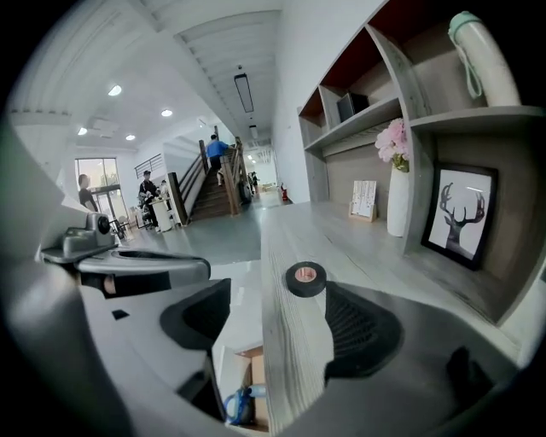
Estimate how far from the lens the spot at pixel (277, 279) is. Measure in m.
0.241 m.
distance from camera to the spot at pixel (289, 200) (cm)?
304.3 cm.
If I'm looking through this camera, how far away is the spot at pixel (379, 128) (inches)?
11.6 in.
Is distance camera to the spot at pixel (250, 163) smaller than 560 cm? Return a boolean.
True
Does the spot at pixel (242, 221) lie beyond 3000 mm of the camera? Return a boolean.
False
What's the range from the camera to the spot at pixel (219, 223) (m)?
2.390 m.
